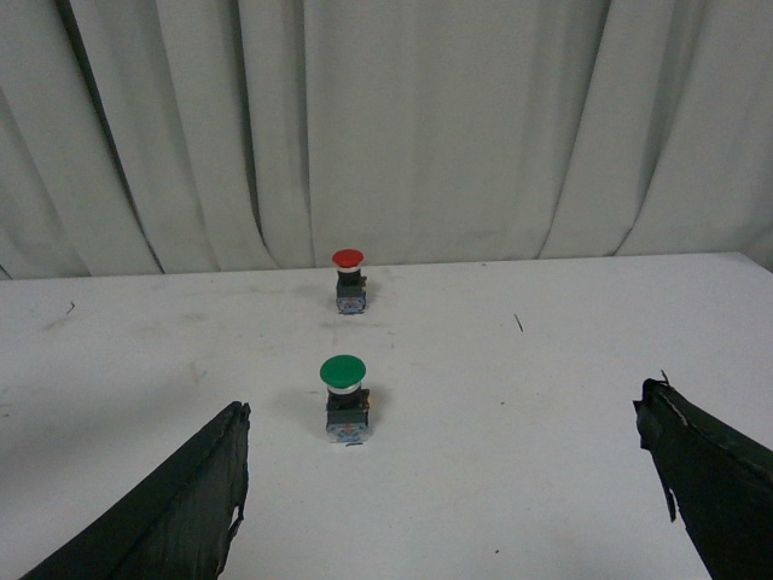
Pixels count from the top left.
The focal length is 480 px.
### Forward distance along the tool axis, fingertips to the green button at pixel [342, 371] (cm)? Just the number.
24.0

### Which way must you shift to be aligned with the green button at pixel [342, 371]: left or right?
left

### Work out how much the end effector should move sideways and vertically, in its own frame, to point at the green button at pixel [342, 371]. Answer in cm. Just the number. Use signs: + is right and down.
[-4.6, 18.6]

